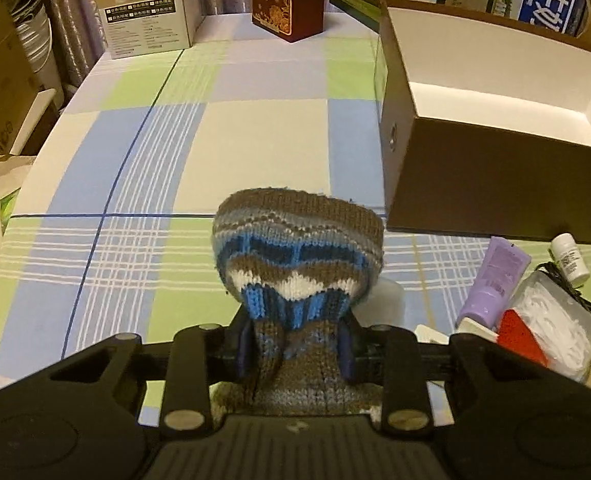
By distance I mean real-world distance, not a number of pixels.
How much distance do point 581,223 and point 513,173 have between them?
116 millimetres

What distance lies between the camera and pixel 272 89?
446 millimetres

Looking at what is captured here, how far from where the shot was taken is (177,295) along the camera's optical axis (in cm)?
29.2

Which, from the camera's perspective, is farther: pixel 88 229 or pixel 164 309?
pixel 88 229

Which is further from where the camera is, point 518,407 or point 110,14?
point 110,14

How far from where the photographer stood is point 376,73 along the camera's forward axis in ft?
1.390

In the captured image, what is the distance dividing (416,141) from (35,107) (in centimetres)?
129.0

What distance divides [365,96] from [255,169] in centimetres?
17.6

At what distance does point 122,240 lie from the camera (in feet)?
1.054

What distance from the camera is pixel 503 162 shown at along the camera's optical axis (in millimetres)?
244

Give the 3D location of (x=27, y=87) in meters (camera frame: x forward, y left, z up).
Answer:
(0.989, 0.916, 0.504)

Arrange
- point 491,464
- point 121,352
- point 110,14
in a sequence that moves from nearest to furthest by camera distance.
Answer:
point 491,464 → point 121,352 → point 110,14

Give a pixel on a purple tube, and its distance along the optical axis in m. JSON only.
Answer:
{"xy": [494, 280], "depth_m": 0.268}

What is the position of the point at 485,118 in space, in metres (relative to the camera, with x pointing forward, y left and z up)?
(0.413, -0.234, 0.147)

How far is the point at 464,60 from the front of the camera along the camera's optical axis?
1.346ft

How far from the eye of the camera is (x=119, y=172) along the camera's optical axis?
0.368 metres

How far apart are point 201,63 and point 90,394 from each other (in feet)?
1.693

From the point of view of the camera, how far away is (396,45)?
29.1cm
